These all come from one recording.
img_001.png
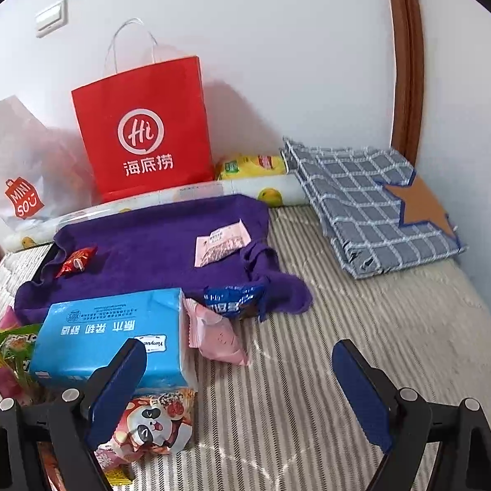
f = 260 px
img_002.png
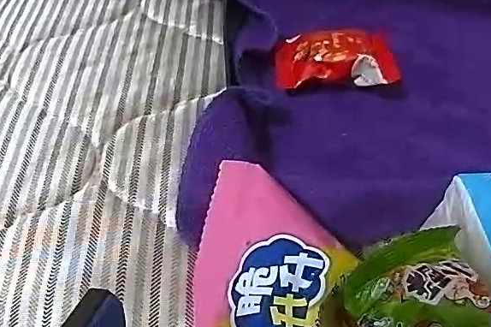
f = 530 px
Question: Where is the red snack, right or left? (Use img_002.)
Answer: right

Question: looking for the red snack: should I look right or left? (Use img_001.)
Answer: left

